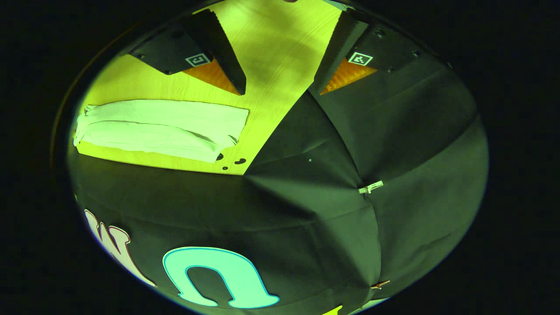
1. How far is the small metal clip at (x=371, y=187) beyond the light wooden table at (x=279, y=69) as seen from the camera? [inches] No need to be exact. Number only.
9
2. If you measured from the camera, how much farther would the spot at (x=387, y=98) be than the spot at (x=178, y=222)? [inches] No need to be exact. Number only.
6
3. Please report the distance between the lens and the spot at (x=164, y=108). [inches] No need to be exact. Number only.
9
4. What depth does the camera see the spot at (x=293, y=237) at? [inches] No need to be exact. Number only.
17
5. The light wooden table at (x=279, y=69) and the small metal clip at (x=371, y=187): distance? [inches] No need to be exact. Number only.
22
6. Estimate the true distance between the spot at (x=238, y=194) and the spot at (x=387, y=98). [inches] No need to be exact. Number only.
33
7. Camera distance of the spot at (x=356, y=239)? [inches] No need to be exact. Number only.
17
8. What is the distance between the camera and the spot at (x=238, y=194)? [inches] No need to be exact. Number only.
20
